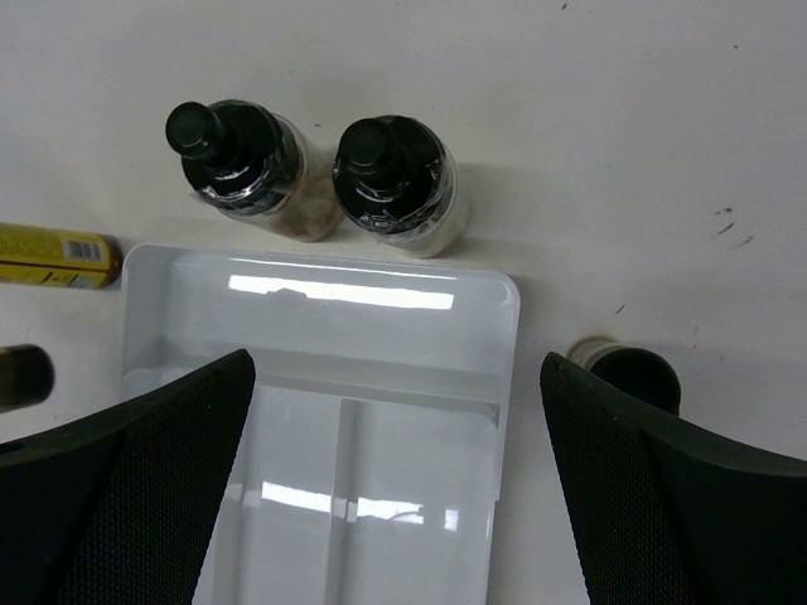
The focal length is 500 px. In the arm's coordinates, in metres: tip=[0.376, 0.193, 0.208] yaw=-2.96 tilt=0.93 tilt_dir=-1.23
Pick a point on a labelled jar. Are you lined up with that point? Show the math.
Labelled jar: at (250, 164)
Where the gripper would land, going straight down: (467, 338)
Offset right in the picture ~ -0.094 m
Offset up in the picture ~ 0.090 m
Picture right, in the arm's axes = (cos(yaw), sin(yaw)) = (cos(-2.96), sin(-2.96)) = (-0.984, -0.181)
Picture up, in the arm's axes = (-sin(yaw), cos(yaw)) = (0.181, -0.984)
Move = offset right * picture right + offset up * picture up = -0.094 * (-0.984, -0.181) + 0.090 * (0.181, -0.984) = (0.109, -0.072) m
New position = tip + move = (0.376, 0.193) + (0.109, -0.072) = (0.485, 0.121) m
Distance to move = sqrt(0.109**2 + (-0.072)**2) = 0.131 m
Lined up (within 0.02 m)? 0.131 >= 0.02, so no
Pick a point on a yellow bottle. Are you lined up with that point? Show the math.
Yellow bottle: at (40, 257)
Where the gripper would land, going straight down: (467, 338)
Offset right in the picture ~ -0.269 m
Offset up in the picture ~ 0.052 m
Picture right, in the arm's axes = (cos(yaw), sin(yaw)) = (cos(-2.96), sin(-2.96)) = (-0.984, -0.181)
Picture up, in the arm's axes = (-sin(yaw), cos(yaw)) = (0.181, -0.984)
Move = offset right * picture right + offset up * picture up = -0.269 * (-0.984, -0.181) + 0.052 * (0.181, -0.984) = (0.274, -0.002) m
New position = tip + move = (0.376, 0.193) + (0.274, -0.002) = (0.650, 0.191) m
Distance to move = sqrt(0.274**2 + (-0.002)**2) = 0.274 m
Lined up (within 0.02 m)? 0.274 >= 0.02, so no
